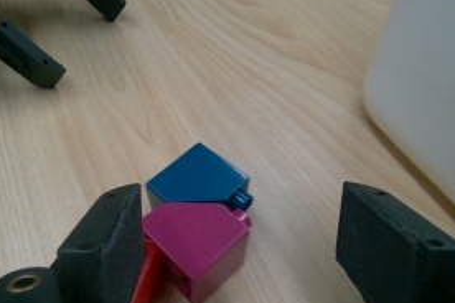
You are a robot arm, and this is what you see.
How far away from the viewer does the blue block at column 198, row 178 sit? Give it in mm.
about 144 millimeters
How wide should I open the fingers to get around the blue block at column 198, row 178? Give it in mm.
about 35 millimeters
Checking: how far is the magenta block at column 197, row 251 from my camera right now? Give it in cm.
about 12.5 centimeters
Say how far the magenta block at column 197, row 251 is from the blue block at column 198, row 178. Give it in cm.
about 3.2 centimeters
